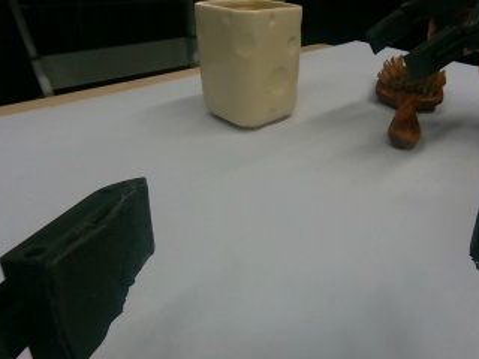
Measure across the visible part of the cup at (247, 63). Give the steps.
Real size ≈ 9.9 cm
Opposite edges: (199, 63), (298, 63)
Size in pixels = 298 − 199 = 99 px
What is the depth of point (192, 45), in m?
1.759
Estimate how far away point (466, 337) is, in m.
0.156
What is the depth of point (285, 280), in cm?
18.1
